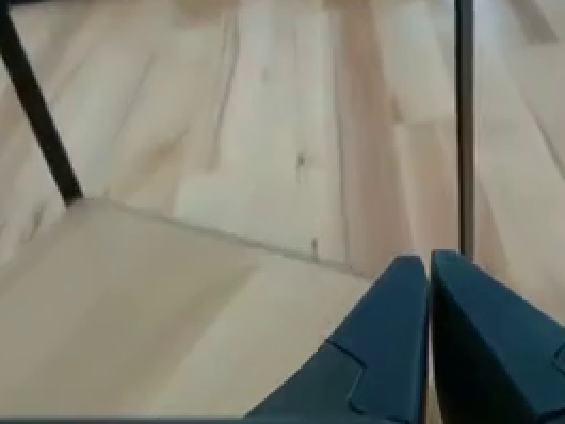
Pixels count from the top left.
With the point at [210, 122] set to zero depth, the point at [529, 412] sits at -41 centimeters.
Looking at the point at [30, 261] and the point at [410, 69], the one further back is the point at [410, 69].
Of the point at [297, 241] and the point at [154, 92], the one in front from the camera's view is the point at [297, 241].
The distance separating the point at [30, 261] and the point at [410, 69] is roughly 29 centimeters.
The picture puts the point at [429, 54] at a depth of 50 centimeters.
